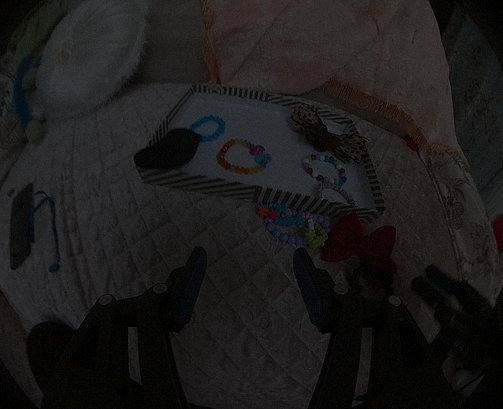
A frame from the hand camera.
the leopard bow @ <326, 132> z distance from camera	11 inches
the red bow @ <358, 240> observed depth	8 inches
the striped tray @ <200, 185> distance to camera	9 inches
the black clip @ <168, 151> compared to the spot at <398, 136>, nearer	the black clip @ <168, 151>
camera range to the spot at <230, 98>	13 inches
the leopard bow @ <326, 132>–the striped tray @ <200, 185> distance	9 inches
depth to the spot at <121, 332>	2 inches
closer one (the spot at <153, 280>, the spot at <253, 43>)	the spot at <153, 280>
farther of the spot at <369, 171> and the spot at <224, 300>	the spot at <369, 171>
